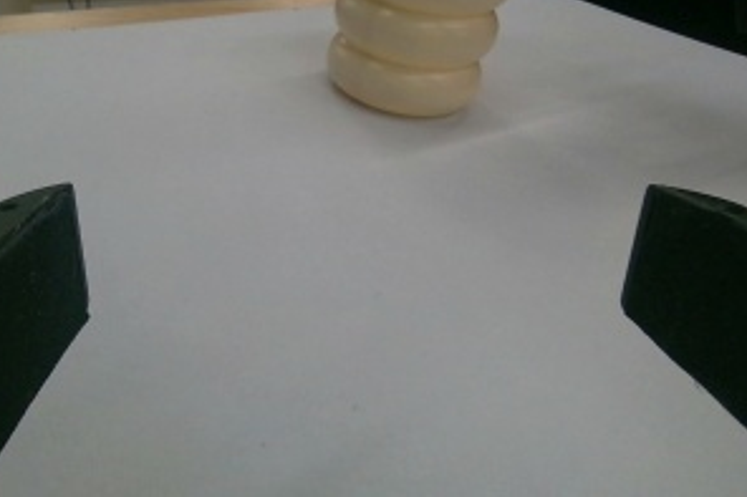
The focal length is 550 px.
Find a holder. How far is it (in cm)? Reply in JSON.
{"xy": [420, 18], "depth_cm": 31.1}
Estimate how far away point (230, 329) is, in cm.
19.1
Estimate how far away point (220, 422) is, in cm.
16.2
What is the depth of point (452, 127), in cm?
34.6
